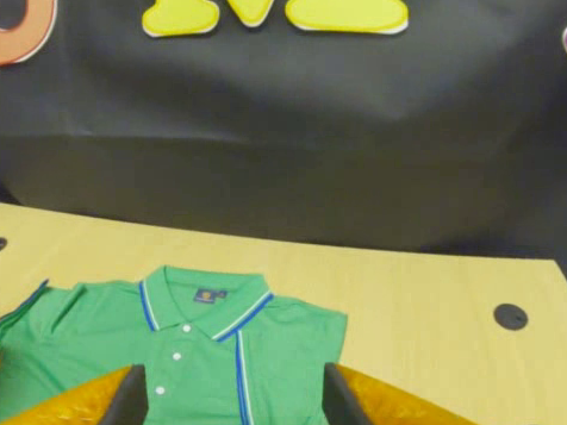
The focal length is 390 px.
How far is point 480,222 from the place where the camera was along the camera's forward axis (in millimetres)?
536

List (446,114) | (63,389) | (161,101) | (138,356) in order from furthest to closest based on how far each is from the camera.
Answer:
(161,101)
(446,114)
(138,356)
(63,389)

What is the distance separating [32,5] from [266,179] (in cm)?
51.6

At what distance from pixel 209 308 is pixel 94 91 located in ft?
1.327

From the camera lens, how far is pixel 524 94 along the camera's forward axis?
0.407 meters

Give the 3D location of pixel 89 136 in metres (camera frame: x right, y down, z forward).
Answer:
(-0.307, -0.140, 0.544)

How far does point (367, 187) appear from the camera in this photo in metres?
0.530

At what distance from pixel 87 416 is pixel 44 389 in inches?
12.77

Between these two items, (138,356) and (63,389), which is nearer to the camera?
(63,389)

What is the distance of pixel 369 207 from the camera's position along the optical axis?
1.806ft

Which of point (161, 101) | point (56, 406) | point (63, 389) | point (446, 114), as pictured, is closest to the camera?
point (56, 406)

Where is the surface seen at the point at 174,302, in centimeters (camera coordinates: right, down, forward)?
(-13.8, 13.4, 46.6)

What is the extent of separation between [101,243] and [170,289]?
18.7 centimetres

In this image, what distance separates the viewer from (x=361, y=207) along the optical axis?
55.3cm

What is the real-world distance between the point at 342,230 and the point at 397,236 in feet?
0.286

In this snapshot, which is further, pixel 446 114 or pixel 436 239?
pixel 436 239

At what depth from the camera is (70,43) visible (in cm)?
46.8

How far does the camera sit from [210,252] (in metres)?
0.580

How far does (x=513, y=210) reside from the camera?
0.513m

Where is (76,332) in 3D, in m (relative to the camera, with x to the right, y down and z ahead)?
(-0.249, 0.171, 0.398)

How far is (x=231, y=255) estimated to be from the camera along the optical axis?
1.899 feet

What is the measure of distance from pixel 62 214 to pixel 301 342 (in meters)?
0.536

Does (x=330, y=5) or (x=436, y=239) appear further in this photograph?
(x=436, y=239)
